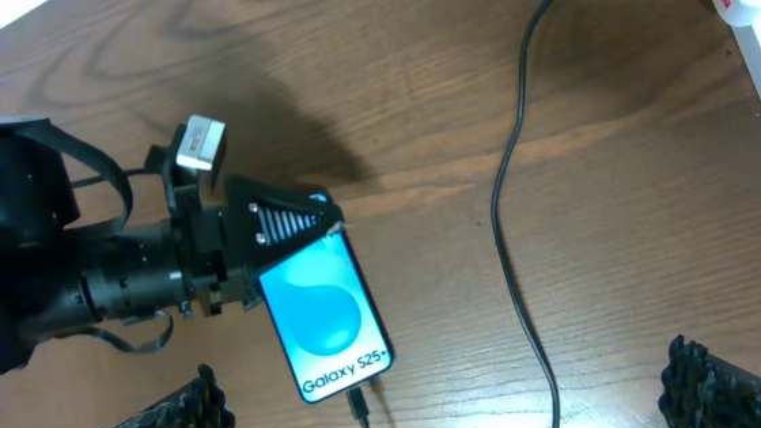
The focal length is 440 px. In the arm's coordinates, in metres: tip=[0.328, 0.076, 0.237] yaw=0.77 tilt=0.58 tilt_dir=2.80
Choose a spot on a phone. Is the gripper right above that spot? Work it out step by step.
Phone: pixel (328, 321)
Spot straight below the gripper: (523, 316)
Error right in the image ≈ -0.159 m
Error up in the image ≈ -0.007 m
Image right, in the arm's axes = (cos(yaw), sin(yaw)) = (cos(0.77), sin(0.77)) = (0.718, 0.696)
Image up, in the arm's axes = (-sin(yaw), cos(yaw)) = (-0.696, 0.718)
Move = error right × image right + error up × image up = -0.159 × (0.718, 0.696) + (-0.007) × (-0.696, 0.718) = (-0.109, -0.116) m
Target = tip + move = (0.328, 0.076) + (-0.109, -0.116) = (0.219, -0.040) m
Length of the move = √((-0.109)² + (-0.116)²) = 0.159 m
Lined up (within 0.02 m)? 0.159 ≥ 0.02, so no
